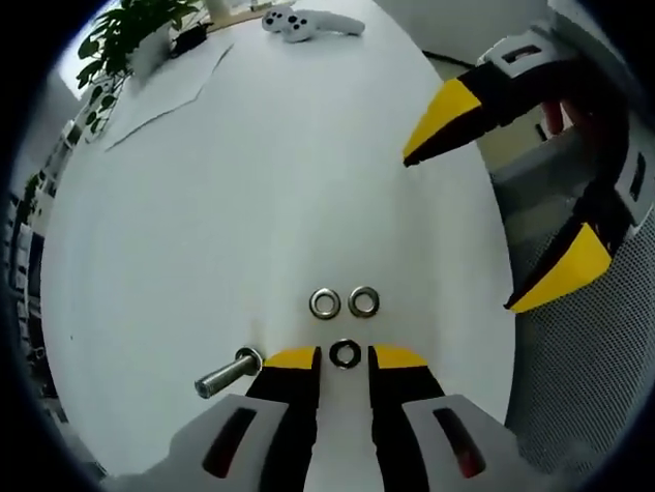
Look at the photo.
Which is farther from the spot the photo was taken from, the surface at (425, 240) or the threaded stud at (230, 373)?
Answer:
The surface at (425, 240) is the farther one.
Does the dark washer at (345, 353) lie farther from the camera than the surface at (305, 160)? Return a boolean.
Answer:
false
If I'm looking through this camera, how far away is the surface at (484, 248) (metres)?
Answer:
Roughly 0.135 metres from the viewpoint.
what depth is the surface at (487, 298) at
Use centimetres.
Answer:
About 12.5 centimetres.
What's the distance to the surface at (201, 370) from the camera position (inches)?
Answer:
Around 5.0 inches.
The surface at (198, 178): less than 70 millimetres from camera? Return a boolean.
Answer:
false
